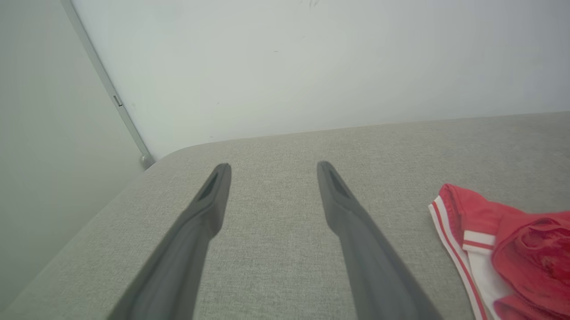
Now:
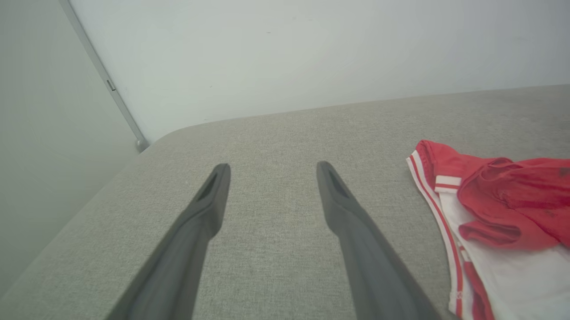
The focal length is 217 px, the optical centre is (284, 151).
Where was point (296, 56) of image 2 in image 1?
[305, 75]
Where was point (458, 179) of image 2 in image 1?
[492, 238]
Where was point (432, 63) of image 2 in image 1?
[449, 84]
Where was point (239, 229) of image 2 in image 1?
[235, 282]
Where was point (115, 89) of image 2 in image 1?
[121, 104]
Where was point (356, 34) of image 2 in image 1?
[368, 53]
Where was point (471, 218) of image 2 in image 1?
[508, 291]
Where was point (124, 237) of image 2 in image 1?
[110, 280]
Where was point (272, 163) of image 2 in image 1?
[275, 198]
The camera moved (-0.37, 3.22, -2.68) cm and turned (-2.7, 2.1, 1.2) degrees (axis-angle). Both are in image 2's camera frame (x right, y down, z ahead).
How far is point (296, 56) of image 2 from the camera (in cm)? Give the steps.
Same point in image 1: (305, 75)
Lens distortion: small
Corrected for the turn = (305, 75) rotated by (2.7, -2.1, -1.2) degrees = (296, 63)
Disparity in y = 63 - 56 = 7 px, too small to triangulate
Depth ≈ 61.3 cm
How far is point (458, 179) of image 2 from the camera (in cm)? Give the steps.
Same point in image 1: (492, 238)
Lens distortion: too large to triangulate
Depth ≈ 20.2 cm
